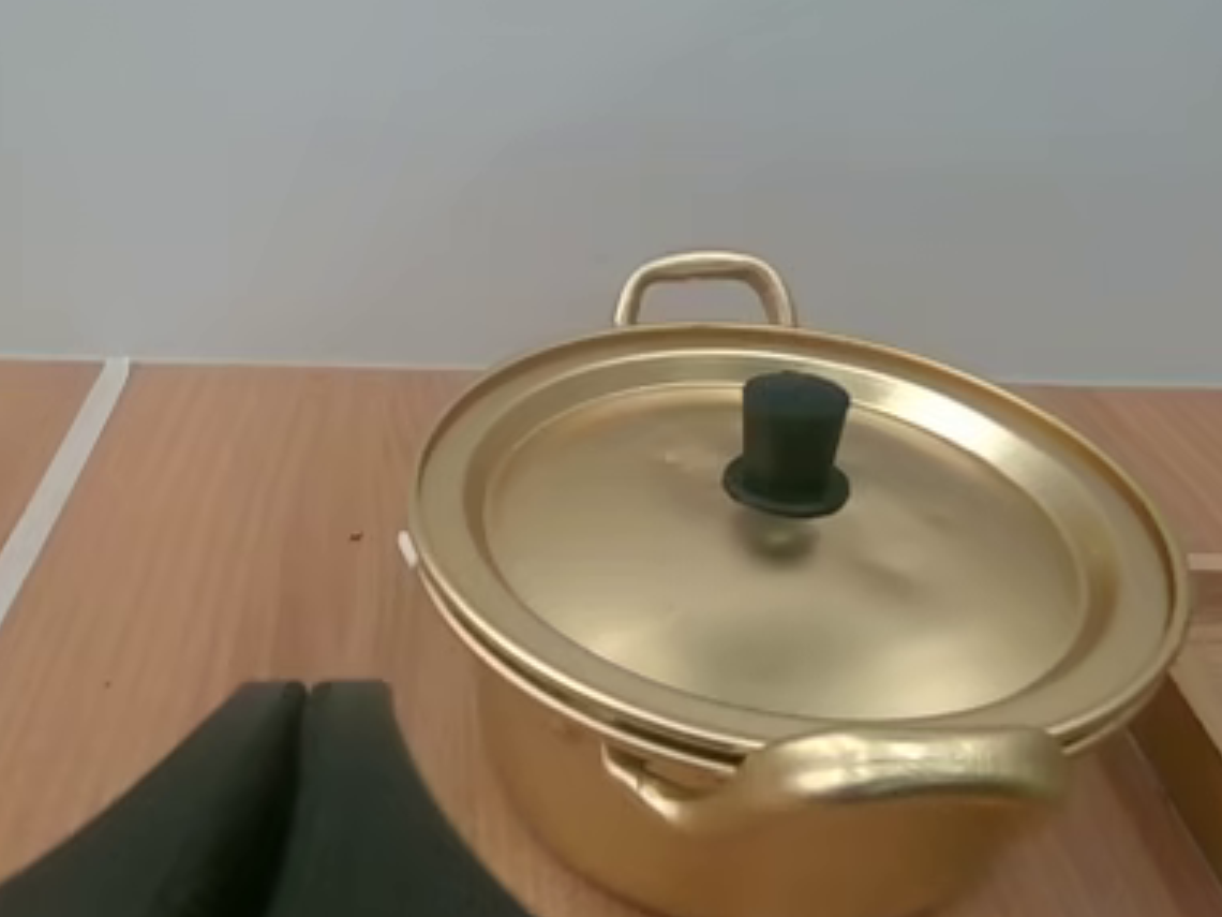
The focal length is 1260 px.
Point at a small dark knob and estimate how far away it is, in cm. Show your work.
Location: (795, 416)
Endpoints: (787, 371), (787, 516)
Apparent size = 516 - 371 = 145 px
True size ~ 3.2 cm
Depth = focal length * true size / apparent size = 1260 * 3.2 / 145 = 27.8 cm
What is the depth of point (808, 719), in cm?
22.9
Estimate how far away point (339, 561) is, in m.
0.39
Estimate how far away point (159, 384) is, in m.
0.49
